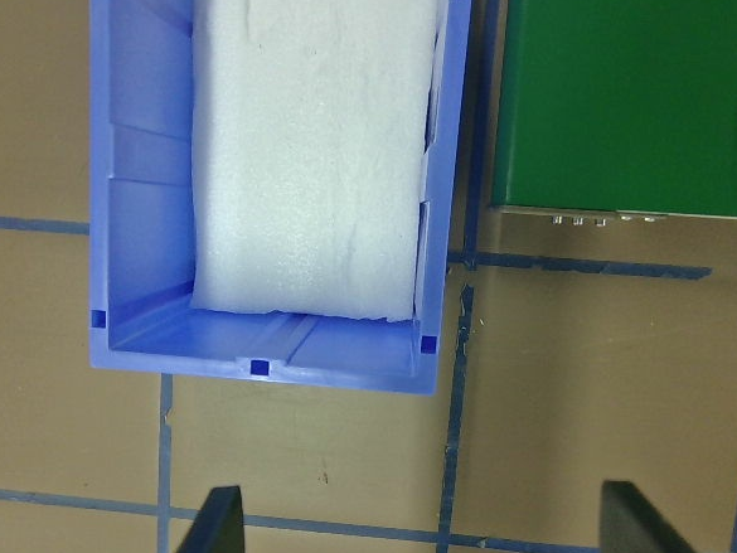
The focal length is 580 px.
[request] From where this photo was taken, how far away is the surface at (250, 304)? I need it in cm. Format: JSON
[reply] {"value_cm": 43.7}
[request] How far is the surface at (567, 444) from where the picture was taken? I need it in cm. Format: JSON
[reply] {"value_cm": 47.0}
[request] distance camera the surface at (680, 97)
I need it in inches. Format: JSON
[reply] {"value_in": 14.3}
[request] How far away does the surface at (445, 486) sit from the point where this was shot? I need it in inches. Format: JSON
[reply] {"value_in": 18.9}
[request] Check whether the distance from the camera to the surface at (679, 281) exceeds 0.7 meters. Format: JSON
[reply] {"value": false}
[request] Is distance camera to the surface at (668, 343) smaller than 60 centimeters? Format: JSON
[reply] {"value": true}
